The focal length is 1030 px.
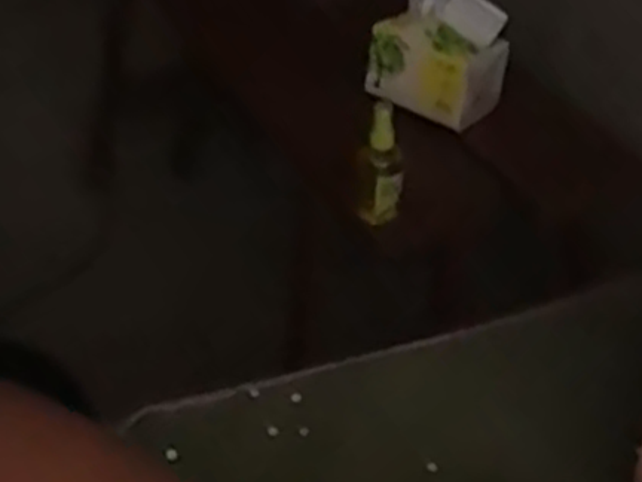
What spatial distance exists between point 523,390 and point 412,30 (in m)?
0.690

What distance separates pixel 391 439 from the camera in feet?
1.647

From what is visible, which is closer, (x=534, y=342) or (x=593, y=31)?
(x=534, y=342)

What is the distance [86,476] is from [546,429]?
0.951ft

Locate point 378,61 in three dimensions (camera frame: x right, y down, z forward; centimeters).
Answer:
(6.5, -20.1, 116.2)

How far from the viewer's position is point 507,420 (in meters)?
0.496

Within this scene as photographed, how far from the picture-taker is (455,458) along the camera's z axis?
0.492m

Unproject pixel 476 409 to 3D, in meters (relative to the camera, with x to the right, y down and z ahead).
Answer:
(0.077, 0.083, 0.505)

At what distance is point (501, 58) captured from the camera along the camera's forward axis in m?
1.133

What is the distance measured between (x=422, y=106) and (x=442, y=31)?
0.093 m

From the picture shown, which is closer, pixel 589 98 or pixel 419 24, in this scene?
pixel 419 24

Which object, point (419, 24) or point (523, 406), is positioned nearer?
point (523, 406)

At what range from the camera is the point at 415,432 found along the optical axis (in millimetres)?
503

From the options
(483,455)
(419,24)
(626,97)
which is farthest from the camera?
(626,97)

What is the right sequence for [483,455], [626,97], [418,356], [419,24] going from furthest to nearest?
[626,97], [419,24], [418,356], [483,455]

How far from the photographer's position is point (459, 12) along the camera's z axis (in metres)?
1.133

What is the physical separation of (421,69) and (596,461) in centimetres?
71.4

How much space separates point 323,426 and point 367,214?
0.521m

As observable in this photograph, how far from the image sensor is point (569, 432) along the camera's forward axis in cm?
49.5

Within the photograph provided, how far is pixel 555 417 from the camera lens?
1.638ft

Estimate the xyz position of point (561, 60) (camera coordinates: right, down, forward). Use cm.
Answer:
(34.2, -25.8, 145.6)

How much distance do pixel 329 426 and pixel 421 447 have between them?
48mm

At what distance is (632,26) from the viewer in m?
1.382
